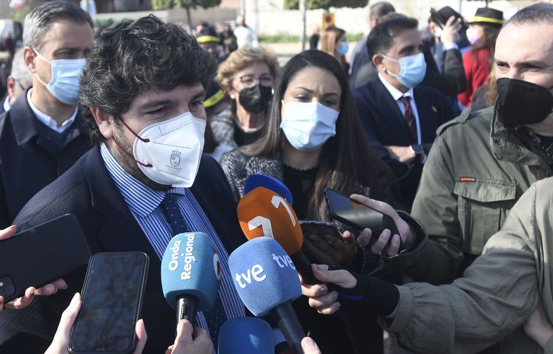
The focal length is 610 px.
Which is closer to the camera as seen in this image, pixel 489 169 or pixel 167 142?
pixel 167 142

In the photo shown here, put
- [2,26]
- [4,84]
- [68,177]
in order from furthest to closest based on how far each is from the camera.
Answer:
[2,26]
[4,84]
[68,177]

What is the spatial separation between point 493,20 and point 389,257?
15.8 ft

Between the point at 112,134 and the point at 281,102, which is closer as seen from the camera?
the point at 112,134

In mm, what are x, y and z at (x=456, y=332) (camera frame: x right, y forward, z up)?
(563, 1927, -488)

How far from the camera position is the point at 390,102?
4043 millimetres

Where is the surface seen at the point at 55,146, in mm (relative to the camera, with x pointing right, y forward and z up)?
(-1100, 2972, 152)

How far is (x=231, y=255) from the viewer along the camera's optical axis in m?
1.66

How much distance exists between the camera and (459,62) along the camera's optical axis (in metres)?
5.31

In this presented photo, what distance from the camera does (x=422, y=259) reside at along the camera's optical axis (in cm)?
222

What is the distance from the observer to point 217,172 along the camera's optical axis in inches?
91.9

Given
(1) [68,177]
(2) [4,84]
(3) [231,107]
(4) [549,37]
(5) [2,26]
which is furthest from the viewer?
(5) [2,26]

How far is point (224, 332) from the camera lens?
158 centimetres

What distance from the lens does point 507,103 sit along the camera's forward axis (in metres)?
2.38

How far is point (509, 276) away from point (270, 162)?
138cm

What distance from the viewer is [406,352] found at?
11.7 ft

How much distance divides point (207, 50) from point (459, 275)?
4.47 feet

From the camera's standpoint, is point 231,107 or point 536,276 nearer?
point 536,276

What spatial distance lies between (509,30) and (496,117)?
14.5 inches

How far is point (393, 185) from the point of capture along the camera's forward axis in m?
3.15

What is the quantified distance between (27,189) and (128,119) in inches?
46.4

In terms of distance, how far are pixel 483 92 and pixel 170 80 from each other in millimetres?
3105

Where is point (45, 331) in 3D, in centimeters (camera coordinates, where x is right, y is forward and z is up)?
(-65, 168, -43)
